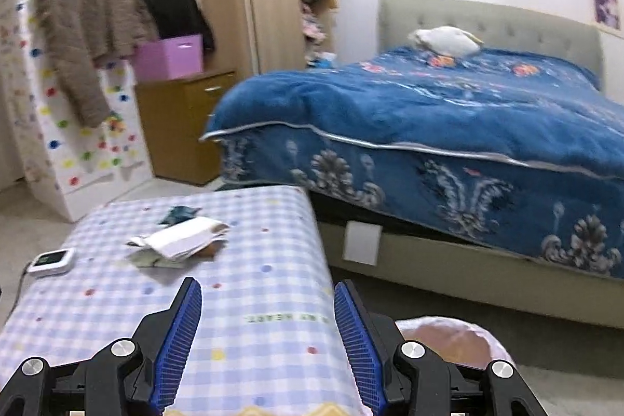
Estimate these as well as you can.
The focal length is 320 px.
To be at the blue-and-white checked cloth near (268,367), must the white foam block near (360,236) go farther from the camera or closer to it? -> Closer
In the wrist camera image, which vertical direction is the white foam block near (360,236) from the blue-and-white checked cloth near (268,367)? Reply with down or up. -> Up
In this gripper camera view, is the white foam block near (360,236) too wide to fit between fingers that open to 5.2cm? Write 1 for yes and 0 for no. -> 1
